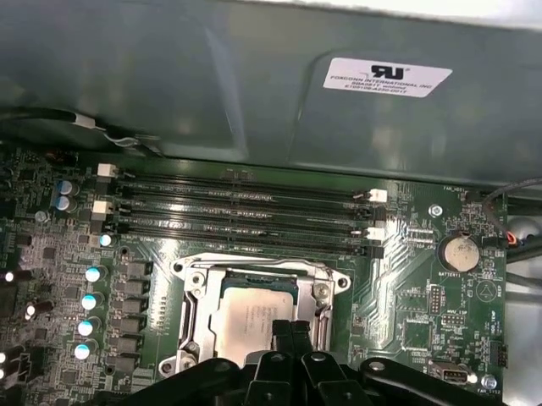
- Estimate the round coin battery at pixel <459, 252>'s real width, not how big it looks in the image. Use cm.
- Around 2.3 cm
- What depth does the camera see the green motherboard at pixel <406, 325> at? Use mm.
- Around 191 mm
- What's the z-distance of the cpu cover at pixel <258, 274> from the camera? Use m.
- Around 0.188 m
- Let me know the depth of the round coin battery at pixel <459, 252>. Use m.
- Around 0.189 m
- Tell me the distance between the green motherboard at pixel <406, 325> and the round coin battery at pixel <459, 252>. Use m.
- Around 0.051 m
